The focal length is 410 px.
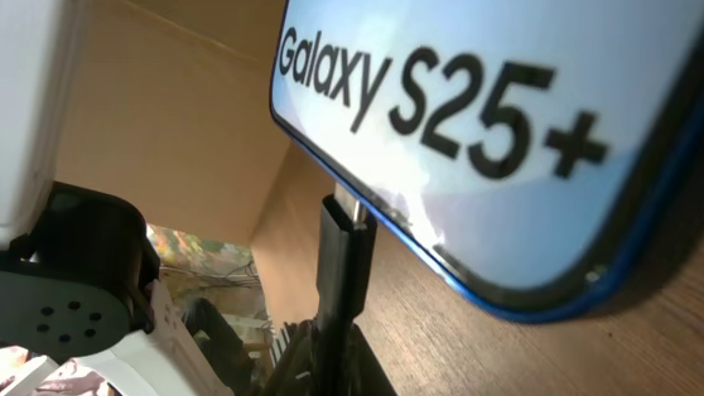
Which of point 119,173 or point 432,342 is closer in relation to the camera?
point 432,342

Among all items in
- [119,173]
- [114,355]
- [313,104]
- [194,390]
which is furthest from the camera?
[119,173]

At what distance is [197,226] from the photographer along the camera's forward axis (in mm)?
933

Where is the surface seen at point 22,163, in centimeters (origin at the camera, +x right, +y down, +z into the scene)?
(-16.0, -1.7, 19.0)

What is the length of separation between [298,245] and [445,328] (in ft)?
1.254

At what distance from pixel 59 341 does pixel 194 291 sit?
2251 mm

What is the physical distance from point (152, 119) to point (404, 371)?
678 mm

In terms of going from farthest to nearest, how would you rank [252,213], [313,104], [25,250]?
[252,213], [25,250], [313,104]

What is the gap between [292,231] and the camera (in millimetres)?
760

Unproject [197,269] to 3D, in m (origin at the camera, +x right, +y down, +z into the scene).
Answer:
(-0.889, 0.410, 2.321)

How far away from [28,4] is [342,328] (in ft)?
0.607

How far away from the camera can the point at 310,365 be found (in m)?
0.071

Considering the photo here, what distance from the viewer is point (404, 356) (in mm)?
426

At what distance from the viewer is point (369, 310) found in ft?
1.627

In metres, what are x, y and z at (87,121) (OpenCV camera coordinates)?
(-0.511, -0.147, 0.763)

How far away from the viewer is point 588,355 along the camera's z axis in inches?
11.00

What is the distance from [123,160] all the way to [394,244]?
2.061 ft

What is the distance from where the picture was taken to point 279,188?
88.7 centimetres

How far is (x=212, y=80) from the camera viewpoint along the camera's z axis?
2.621 ft

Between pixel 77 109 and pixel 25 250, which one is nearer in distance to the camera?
pixel 25 250

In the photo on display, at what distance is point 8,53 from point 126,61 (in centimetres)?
66.3

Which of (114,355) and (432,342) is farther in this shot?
(432,342)

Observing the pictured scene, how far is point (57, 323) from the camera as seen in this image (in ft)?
0.747
